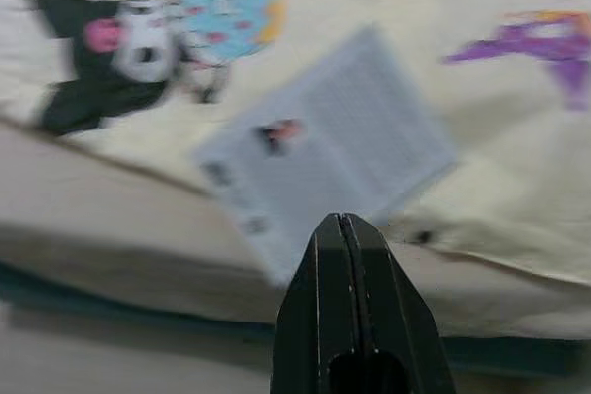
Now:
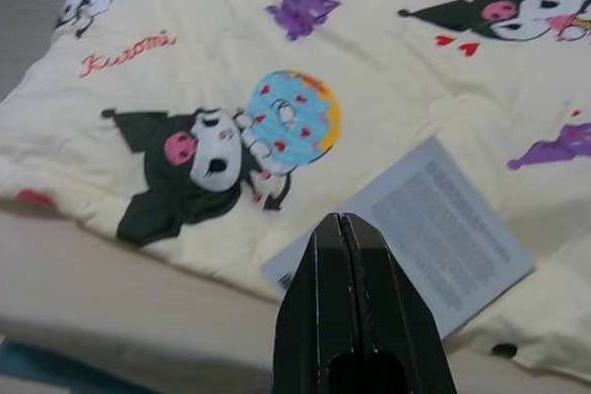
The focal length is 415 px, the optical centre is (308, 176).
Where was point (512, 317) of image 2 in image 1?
[433, 205]
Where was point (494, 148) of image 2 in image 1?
[433, 46]
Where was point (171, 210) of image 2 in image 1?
[95, 100]
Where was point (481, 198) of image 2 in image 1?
[414, 90]
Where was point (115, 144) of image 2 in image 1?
[27, 28]
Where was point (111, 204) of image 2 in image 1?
[27, 92]
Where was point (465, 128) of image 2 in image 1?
[407, 27]
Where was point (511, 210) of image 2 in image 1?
[442, 104]
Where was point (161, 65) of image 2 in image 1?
out of view
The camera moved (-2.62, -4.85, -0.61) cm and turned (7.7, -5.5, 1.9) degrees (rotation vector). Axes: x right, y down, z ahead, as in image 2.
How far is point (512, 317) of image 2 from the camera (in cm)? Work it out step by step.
Same point in image 1: (433, 205)
Lens distortion: small
Without the rotation = (433, 205) rotated by (-7.7, 5.5, -1.9) degrees = (483, 259)
Disparity in y = 259 − 317 = -58 px
Pixels from centre = 259 − 176 = 83 px
Depth = (focal length × move down − pixels from centre × move ahead) / disparity = (415 × (-4.85) − 83 × (-0.61)) / (-58) = (-2012.75 − (-50.63)) / (-58) = -1962.12 / (-58) = 33.8 cm
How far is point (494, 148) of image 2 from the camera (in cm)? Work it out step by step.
Same point in image 1: (433, 46)
Lens distortion: small
Without the rotation = (433, 46) rotated by (-7.7, 5.5, -1.9) degrees = (469, 97)
Disparity in y = 97 − 148 = -51 px
Pixels from centre = 97 − 176 = -79 px
Depth = (focal length × move down − pixels from centre × move ahead) / disparity = (415 × (-4.85) − (-79) × (-0.61)) / (-51) = (-2012.75 − 48.19) / (-51) = -2060.94 / (-51) = 40.4 cm
